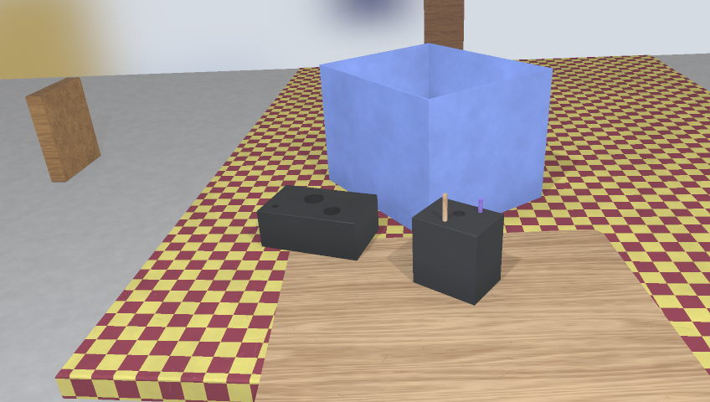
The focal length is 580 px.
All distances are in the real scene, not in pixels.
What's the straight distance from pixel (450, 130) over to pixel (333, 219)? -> approximately 16.5 cm
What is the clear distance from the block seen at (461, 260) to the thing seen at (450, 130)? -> approximately 4.2 cm
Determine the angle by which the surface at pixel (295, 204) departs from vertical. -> approximately 90 degrees
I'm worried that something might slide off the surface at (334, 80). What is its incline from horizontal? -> approximately 90 degrees
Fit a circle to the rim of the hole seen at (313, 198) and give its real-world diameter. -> approximately 2.6 cm
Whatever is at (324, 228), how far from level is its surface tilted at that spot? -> approximately 90 degrees
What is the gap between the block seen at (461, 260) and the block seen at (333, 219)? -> approximately 7.7 cm
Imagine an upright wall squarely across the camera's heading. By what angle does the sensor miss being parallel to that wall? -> approximately 26 degrees
